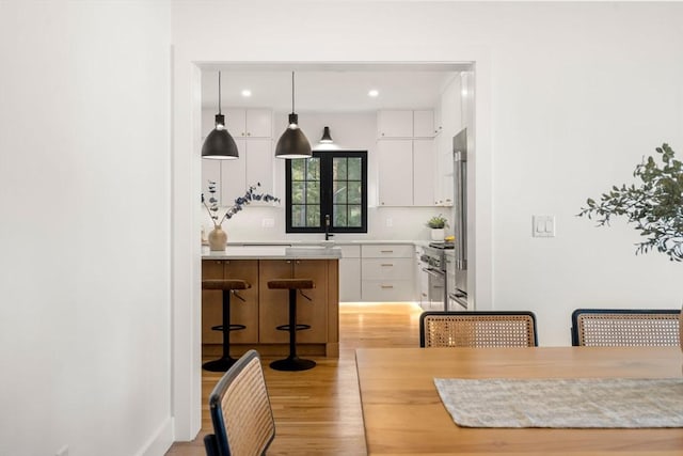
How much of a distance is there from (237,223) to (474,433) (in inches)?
270

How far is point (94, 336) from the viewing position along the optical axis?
6.57 ft

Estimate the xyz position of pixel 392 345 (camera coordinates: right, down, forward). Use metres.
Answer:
(0.47, 1.09, 5.21)

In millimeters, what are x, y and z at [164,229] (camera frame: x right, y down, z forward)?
(-896, 5, 2844)

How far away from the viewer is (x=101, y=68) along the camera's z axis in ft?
6.81

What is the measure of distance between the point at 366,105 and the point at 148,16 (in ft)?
16.2

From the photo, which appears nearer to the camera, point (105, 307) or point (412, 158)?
point (105, 307)

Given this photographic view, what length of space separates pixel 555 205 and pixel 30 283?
8.02 ft

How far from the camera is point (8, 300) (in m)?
1.46

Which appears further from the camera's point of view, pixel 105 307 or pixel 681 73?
pixel 681 73

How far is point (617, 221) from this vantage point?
9.75 feet

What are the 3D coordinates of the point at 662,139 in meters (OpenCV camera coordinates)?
(1.70, -0.47, 2.97)

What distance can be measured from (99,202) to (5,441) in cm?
88

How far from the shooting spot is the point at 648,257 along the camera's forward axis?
299cm

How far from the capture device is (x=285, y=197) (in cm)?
789

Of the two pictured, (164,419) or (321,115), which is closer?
(164,419)

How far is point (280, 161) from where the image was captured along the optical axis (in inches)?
309

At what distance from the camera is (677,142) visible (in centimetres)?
298

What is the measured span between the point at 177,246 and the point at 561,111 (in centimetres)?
213

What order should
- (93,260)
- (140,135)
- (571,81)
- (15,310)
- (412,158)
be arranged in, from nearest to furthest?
(15,310), (93,260), (140,135), (571,81), (412,158)

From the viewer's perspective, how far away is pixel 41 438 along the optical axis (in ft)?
5.40

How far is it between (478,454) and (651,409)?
0.50 metres

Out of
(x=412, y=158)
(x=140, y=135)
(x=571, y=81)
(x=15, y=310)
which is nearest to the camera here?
(x=15, y=310)
